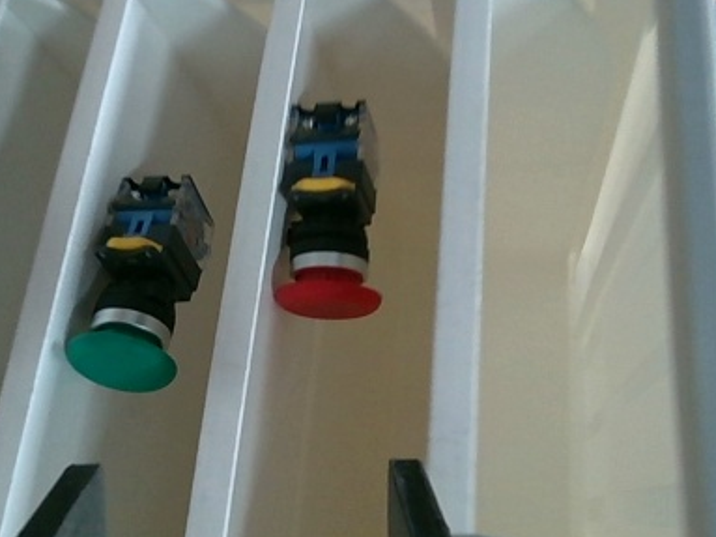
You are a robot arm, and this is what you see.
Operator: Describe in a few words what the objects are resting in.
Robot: A pale bin with long divided compartments
Operator: Compute the depth of the green-capped button near (141,300) in camera coordinates. Measure in cm. Answer in a sentence.
Robot: It's roughly 23.8 centimeters from the lens.
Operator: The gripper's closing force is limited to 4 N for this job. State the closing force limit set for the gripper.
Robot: The closing force limit is 4 N.
Operator: What's the distance to the spot near (227,384) from the camera position? Measure in cm. Answer in a sentence.
Robot: The depth is 20.9 centimeters.
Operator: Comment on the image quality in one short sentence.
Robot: The image is somewhat soft and grainy, with muted lighting.
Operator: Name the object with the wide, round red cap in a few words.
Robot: A mushroom-head push button
